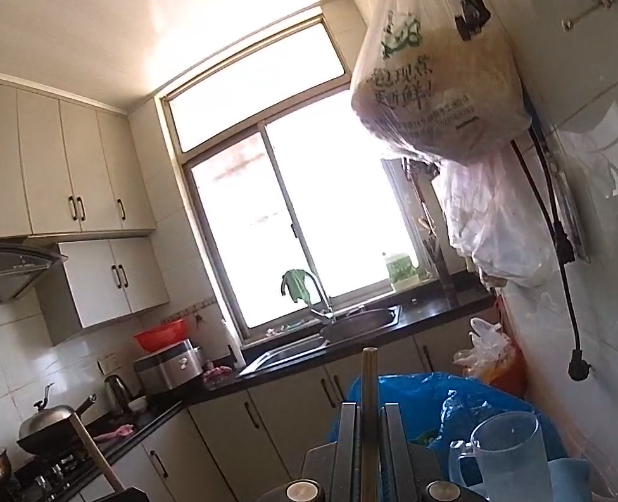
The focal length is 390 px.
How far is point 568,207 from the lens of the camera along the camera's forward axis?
1.338ft

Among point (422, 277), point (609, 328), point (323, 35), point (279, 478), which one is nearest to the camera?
point (609, 328)

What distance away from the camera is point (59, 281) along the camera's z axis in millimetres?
1588

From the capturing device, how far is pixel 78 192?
173.1 centimetres

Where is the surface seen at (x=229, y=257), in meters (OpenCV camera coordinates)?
(-0.479, 0.030, 2.310)

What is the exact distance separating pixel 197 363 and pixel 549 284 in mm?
1590

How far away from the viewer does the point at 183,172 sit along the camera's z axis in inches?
92.59

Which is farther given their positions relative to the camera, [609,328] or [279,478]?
[279,478]

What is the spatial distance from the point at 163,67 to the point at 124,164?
64.1 centimetres

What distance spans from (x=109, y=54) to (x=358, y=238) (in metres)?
1.749

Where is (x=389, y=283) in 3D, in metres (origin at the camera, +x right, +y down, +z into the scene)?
(0.424, 0.168, 2.012)

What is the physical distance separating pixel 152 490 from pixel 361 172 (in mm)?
1817

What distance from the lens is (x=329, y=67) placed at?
2.105 m

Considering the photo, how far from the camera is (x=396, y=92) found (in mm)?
445

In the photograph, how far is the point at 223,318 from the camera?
219.0cm

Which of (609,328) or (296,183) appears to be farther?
(296,183)

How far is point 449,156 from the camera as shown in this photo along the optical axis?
48.7cm

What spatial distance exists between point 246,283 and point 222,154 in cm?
80.7

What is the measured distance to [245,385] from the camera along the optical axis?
157.2 cm

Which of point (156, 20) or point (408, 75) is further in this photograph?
point (156, 20)

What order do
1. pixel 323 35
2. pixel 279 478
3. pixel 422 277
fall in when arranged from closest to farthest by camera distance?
pixel 279 478 → pixel 422 277 → pixel 323 35

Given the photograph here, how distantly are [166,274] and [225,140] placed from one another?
88.1 centimetres

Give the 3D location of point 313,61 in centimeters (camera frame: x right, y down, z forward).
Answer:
(-0.5, -113.7, 212.9)
